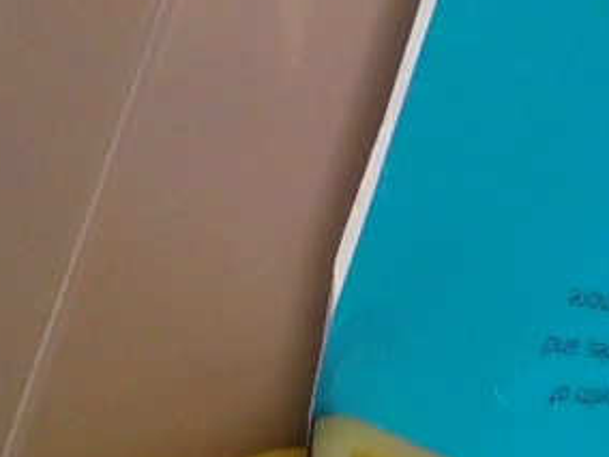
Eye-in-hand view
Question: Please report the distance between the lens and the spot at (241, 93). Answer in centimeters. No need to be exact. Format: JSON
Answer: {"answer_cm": 8}

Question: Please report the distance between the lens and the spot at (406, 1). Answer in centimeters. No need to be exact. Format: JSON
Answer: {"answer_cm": 9}

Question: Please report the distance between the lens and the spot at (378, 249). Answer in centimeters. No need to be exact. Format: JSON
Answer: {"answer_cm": 10}

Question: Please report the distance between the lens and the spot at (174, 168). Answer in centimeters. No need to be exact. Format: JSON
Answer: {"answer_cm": 8}

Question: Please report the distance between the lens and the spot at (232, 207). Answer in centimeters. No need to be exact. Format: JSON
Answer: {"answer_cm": 8}

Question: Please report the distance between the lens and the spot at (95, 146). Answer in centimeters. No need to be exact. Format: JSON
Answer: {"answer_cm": 8}

